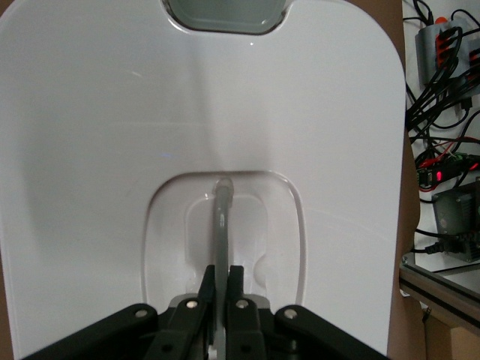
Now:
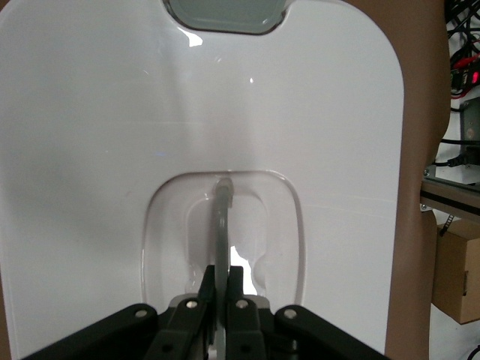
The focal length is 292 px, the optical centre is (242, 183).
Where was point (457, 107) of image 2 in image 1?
[429, 199]
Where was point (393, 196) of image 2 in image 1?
hidden
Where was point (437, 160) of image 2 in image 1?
[415, 247]
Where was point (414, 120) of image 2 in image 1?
hidden
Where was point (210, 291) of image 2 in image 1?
on the gripper
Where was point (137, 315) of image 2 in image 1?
on the gripper
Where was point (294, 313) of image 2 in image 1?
on the gripper
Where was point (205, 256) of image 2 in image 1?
moved
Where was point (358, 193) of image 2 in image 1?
hidden
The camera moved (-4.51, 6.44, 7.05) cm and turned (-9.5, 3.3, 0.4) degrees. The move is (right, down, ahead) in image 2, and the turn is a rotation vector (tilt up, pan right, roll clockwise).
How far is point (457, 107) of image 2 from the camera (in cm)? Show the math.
Match in image 1: (429, 199)
Lens distortion: small
Corrected for the turn = (429, 199) rotated by (9.5, -3.3, -0.4) degrees = (407, 149)
Disparity in x = 407 − 457 = -50 px
Pixels from centre = 407 − 242 = 165 px
Depth = (focal length × move right − pixels from centre × move ahead) / disparity = (292 × (-4.51) − 165 × 7.05) / (-50) = (-1316.92 − 1163.25) / (-50) = -2480.17 / (-50) = 49.6 cm
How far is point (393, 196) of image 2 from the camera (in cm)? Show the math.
Match in image 1: hidden, so can't triangulate
Depth by eye ≈ 18.4 cm
